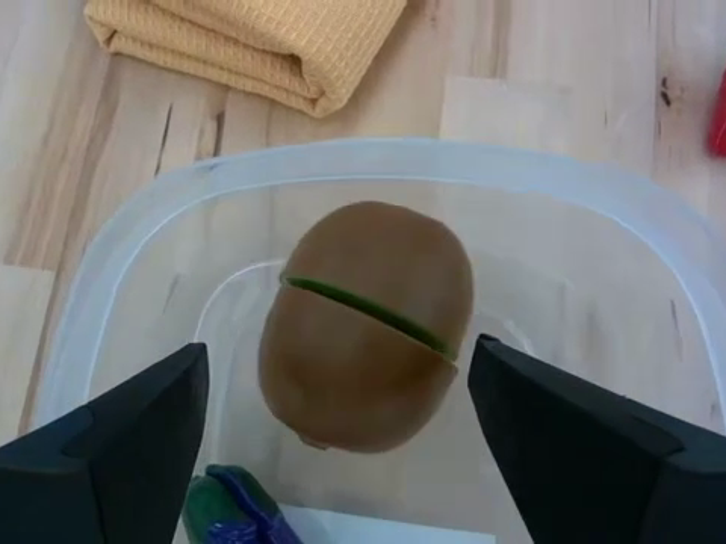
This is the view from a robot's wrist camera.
Question: Can you estimate how wide the brown kiwi actually is, in centimetres? Leave out the unit.
Answer: 4.6

Question: Quick one: depth of the purple eggplant, in centimetres? Leave out the unit.
Answer: 13.1

